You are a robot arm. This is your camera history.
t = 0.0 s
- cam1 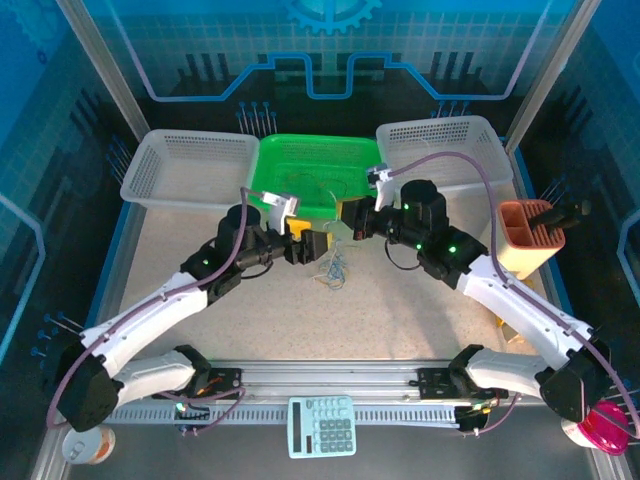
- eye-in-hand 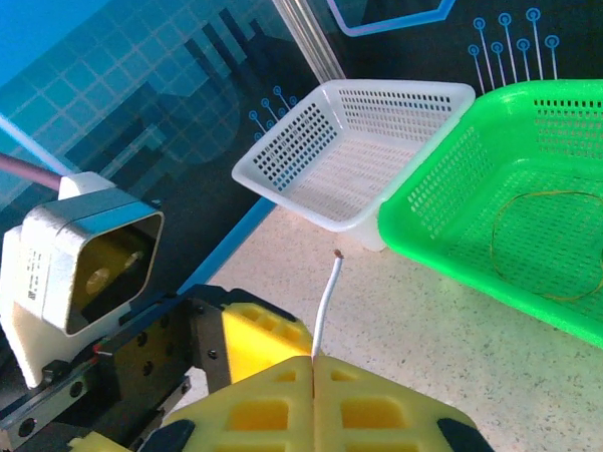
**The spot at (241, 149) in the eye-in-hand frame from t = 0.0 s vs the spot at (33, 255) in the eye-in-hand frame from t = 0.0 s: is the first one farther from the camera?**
yep

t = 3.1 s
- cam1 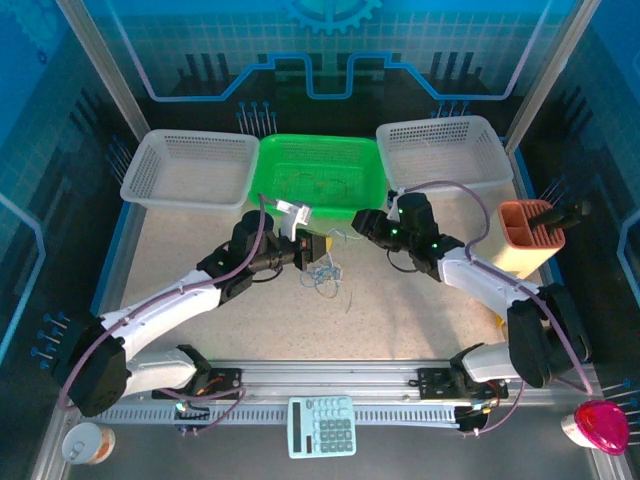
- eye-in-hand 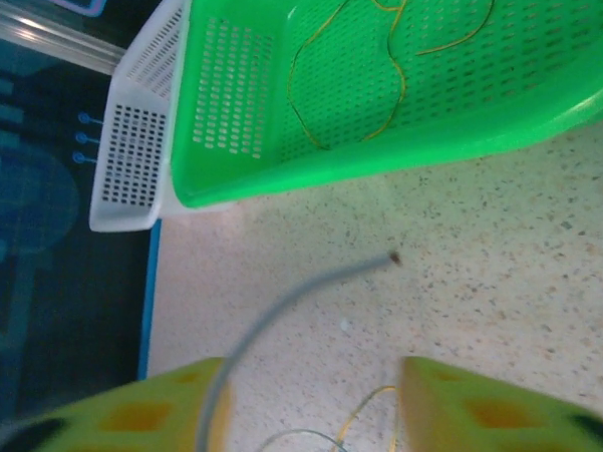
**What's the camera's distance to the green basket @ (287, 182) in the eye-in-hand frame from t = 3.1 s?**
roughly 21.5 centimeters

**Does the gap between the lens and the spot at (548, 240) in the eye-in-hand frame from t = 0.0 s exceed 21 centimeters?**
yep

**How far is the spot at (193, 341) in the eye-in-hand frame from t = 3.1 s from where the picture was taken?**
roughly 51.2 centimeters

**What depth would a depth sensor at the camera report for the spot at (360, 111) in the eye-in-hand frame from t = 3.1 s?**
roughly 31.1 centimeters

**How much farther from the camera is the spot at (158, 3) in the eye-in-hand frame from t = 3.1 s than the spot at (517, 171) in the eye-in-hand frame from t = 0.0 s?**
11.3 centimeters

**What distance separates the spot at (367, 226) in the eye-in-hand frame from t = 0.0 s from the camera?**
roughly 45.4 centimeters

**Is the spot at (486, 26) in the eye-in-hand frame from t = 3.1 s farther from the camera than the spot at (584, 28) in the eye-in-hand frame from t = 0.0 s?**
nope

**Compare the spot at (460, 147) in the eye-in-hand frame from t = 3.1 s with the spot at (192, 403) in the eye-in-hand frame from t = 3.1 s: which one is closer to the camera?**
the spot at (192, 403) in the eye-in-hand frame from t = 3.1 s

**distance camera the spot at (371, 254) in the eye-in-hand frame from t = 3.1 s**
roughly 28.8 centimeters

